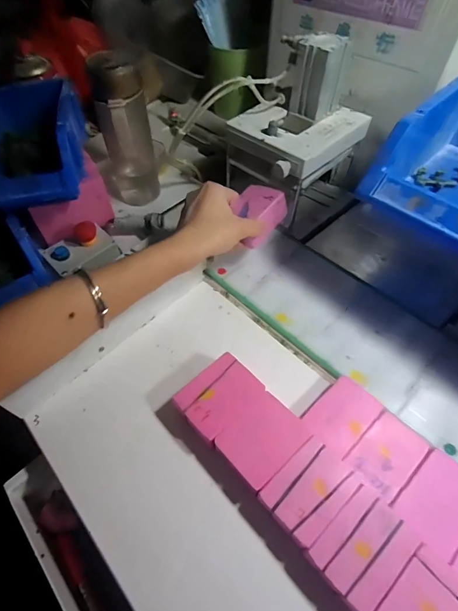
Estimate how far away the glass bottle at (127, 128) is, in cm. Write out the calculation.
Endpoints: (111, 50), (137, 205)
Actual span ~ 21.8 cm
Apparent span = sqrt((137 - 111)**2 + (205 - 50)**2) = 157 px
Focal length ~ 350 px
Distance = focal length * actual span / apparent span = 350 * 21.8 / 157 = 48.6 cm
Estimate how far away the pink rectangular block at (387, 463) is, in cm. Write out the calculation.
Endpoints: (410, 428), (367, 482)
Actual span ~ 5.9 cm
Apparent span = sqrt((410 - 367)**2 + (482 - 428)**2) = 69 px
Distance = focal length * actual span / apparent span = 350 * 5.9 / 69 = 29.9 cm
